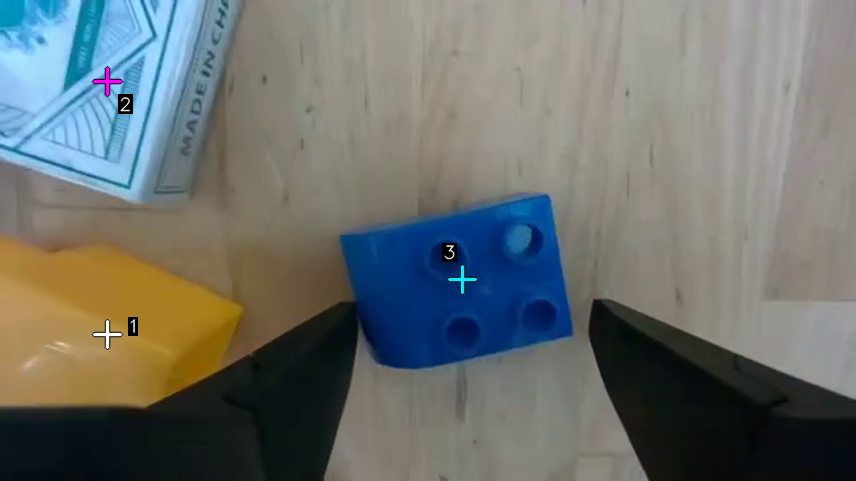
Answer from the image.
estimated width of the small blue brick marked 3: 1 inch.
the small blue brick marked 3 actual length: 2 inches.
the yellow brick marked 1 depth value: 3 inches.
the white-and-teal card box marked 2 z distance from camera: 3 inches.
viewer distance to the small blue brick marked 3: 3 inches.
